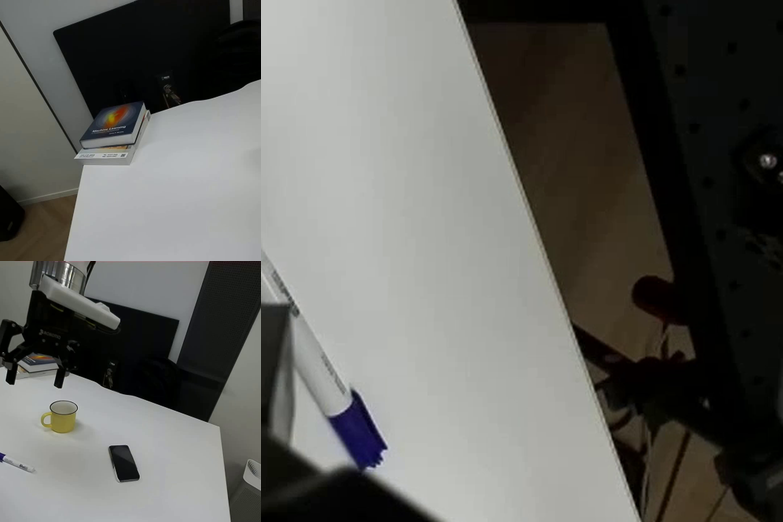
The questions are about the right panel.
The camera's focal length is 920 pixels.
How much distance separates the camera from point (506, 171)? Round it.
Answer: The camera is separated from point (506, 171) by 47 centimeters.
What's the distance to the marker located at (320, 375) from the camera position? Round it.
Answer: The image puts the marker located at (320, 375) at a depth of 45 centimeters.
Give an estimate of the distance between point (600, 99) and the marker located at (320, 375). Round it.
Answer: The estimated distance from the marker located at (320, 375) to point (600, 99) is 105 centimeters.
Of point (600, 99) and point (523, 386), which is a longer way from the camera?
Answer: From the camera's viewpoint, the farther of point (600, 99) and point (523, 386) is point (600, 99).
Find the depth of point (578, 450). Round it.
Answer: The estimated depth of point (578, 450) from the camera is 53 centimeters.
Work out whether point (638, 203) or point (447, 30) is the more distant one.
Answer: Of point (638, 203) and point (447, 30), the more remote from the camera is point (638, 203).
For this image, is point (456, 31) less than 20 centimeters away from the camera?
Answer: nope
